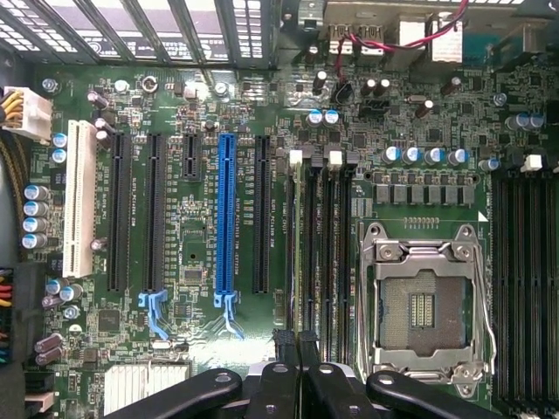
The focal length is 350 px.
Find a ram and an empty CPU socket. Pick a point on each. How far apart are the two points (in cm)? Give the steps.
Ram: at (297, 253), depth ≈ 19.8 cm
Empty CPU socket: at (424, 301), depth ≈ 20.2 cm
Difference in the image plane ≈ 8.0 cm
Depth difference = 20.2 - 19.8 = 0.4 cm
Straight-line distance = √(difference in the image plane² + depth difference²) = √(8.0² + 0.4²) = 8.0 cm
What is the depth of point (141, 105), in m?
0.20
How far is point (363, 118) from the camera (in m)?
0.21
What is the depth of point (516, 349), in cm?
20.3
